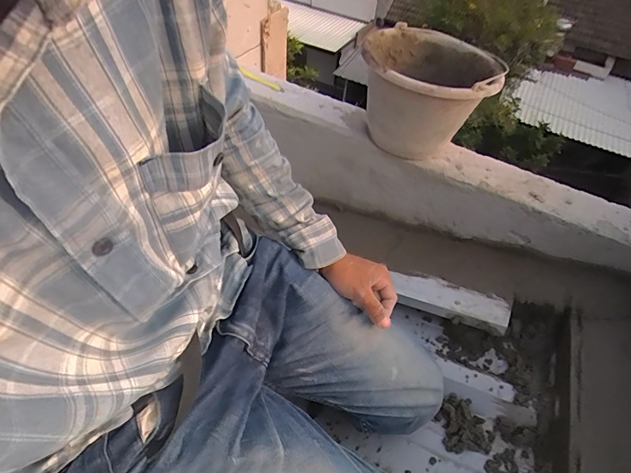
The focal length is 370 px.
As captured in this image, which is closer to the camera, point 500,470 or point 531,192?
point 500,470

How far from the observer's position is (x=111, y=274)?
9.13 inches

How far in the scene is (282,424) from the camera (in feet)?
1.33

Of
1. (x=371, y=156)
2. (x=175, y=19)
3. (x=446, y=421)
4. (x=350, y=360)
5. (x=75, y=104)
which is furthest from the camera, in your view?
(x=371, y=156)

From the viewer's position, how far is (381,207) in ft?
2.68

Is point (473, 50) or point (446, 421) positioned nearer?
point (446, 421)

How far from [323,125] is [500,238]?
42.4 cm

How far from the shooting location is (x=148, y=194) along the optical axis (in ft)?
0.81

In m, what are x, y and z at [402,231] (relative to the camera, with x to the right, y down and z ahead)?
(0.192, -0.012, 0.811)

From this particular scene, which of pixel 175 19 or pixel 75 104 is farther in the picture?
pixel 175 19

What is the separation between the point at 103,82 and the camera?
0.644ft

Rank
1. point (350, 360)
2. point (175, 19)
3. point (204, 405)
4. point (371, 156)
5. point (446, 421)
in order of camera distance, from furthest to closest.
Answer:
point (371, 156) > point (446, 421) > point (350, 360) > point (204, 405) > point (175, 19)

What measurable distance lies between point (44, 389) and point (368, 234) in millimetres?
699

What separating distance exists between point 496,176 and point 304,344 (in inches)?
19.91

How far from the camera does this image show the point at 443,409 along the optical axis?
0.59 metres

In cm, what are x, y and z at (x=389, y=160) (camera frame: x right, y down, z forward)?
(14.6, -15.1, 72.9)

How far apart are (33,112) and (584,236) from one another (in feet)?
2.51

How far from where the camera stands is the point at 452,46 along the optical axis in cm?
72.9

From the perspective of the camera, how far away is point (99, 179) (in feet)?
0.68

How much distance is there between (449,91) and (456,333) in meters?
0.42

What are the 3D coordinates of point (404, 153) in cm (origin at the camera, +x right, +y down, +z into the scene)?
(16.9, -15.8, 69.8)

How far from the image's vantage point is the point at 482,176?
27.93 inches

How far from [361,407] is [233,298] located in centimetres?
23.8
